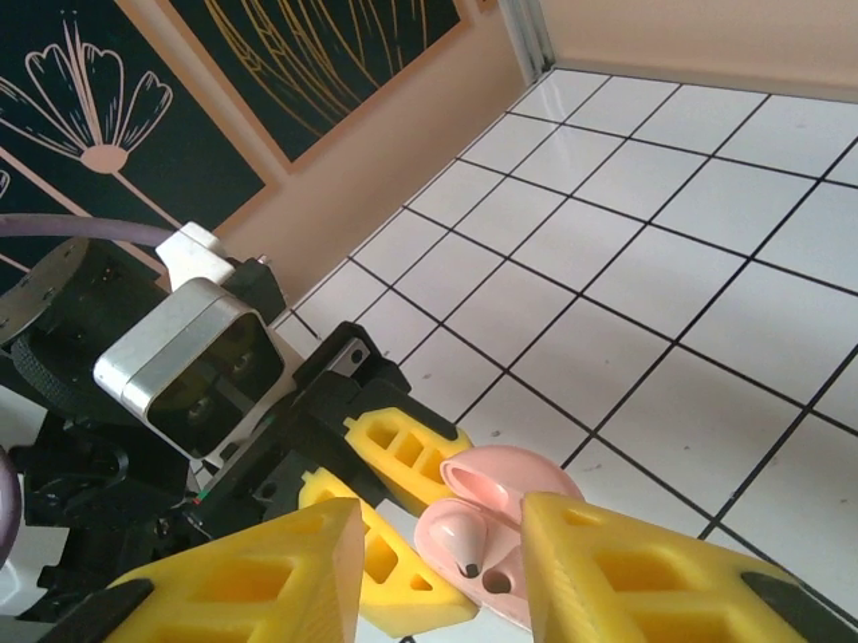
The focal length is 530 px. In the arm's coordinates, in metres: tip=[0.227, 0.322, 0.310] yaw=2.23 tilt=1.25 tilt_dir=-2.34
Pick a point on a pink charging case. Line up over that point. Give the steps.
Pink charging case: at (489, 478)
Going straight down, the gripper lands: below the picture
Offset right in the picture ≈ -0.005 m
Offset up in the picture ≈ 0.030 m
Picture right, in the arm's axes = (cos(yaw), sin(yaw)) = (cos(2.23), sin(2.23)) = (-0.612, 0.790)
Picture up, in the arm's axes = (-sin(yaw), cos(yaw)) = (-0.790, -0.612)
Move = offset right * picture right + offset up * picture up = -0.005 * (-0.612, 0.790) + 0.030 * (-0.790, -0.612) = (-0.021, -0.022) m
New position = tip + move = (0.227, 0.322) + (-0.021, -0.022) = (0.206, 0.300) m
Distance to move = sqrt((-0.021)^2 + (-0.022)^2) = 0.030 m
Already lined up (within 0.02 m)? 0.030 >= 0.02, so no
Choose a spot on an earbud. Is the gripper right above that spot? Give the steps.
Earbud: at (460, 532)
Going straight down, the gripper lands: below the picture
Offset right in the picture ≈ -0.016 m
Offset up in the picture ≈ 0.019 m
Picture right, in the arm's axes = (cos(yaw), sin(yaw)) = (cos(2.23), sin(2.23)) = (-0.612, 0.790)
Picture up, in the arm's axes = (-sin(yaw), cos(yaw)) = (-0.790, -0.612)
Move = offset right * picture right + offset up * picture up = -0.016 * (-0.612, 0.790) + 0.019 * (-0.790, -0.612) = (-0.005, -0.024) m
New position = tip + move = (0.227, 0.322) + (-0.005, -0.024) = (0.222, 0.298) m
Distance to move = sqrt((-0.005)^2 + (-0.024)^2) = 0.025 m
Lined up (within 0.02 m)? 0.025 >= 0.02, so no
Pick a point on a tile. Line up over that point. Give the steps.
Tile: at (779, 327)
Going straight down, the gripper lands: below the picture
Offset right in the picture ≈ 0.156 m
Offset up in the picture ≈ 0.228 m
Picture right, in the arm's axes = (cos(yaw), sin(yaw)) = (cos(2.23), sin(2.23)) = (-0.612, 0.790)
Picture up, in the arm's axes = (-sin(yaw), cos(yaw)) = (-0.790, -0.612)
Move = offset right * picture right + offset up * picture up = 0.156 * (-0.612, 0.790) + 0.228 * (-0.790, -0.612) = (-0.276, -0.016) m
New position = tip + move = (0.227, 0.322) + (-0.276, -0.016) = (-0.049, 0.306) m
Distance to move = sqrt((-0.276)^2 + (-0.016)^2) = 0.276 m
Already lined up (within 0.02 m)? 0.276 >= 0.02, so no
